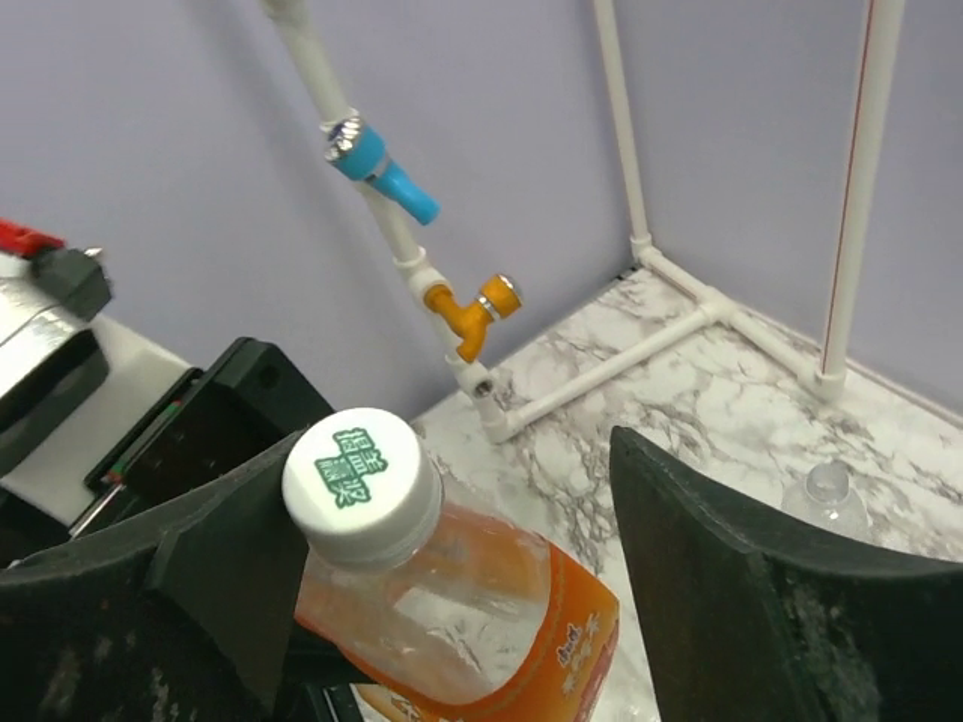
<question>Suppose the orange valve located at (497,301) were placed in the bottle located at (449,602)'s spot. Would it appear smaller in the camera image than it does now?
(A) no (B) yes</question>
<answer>A</answer>
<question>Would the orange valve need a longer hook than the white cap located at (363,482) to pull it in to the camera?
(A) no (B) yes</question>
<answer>B</answer>
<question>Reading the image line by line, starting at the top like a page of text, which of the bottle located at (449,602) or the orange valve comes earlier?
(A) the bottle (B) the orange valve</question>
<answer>B</answer>
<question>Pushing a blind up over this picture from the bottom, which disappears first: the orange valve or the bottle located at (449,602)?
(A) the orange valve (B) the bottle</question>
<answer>B</answer>
